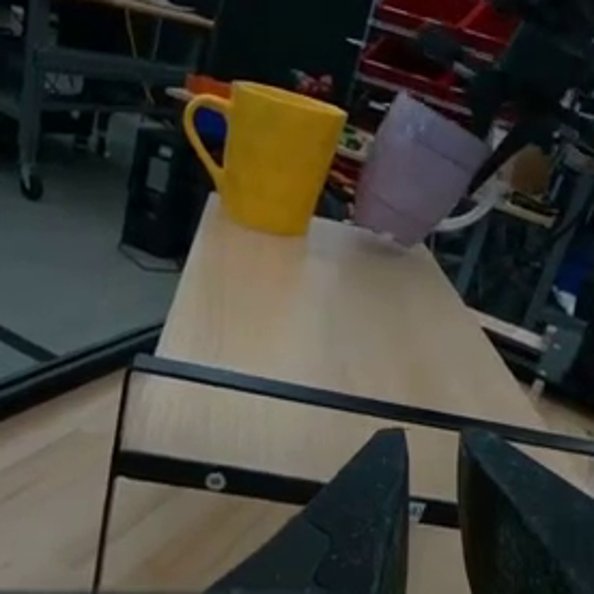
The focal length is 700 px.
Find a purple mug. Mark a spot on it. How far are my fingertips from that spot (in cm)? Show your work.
Where the fingertips would meet: pixel (441, 464), depth ≈ 11.0 cm
Purple mug: pixel (427, 156), depth ≈ 53.2 cm
Forward = object depth − fingertip depth = 53.2 − 11.0 = 42.2 cm
Right of the fingertips ≈ 2.8 cm
Down from the fingertips ≈ -16.1 cm
Straight-line distance = √(forward² + right² + down²) = √(42.2² + 2.8² + (-16.1)²) = 45.3 cm
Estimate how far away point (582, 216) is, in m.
2.96
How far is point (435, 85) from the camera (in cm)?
467.6
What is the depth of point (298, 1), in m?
4.75
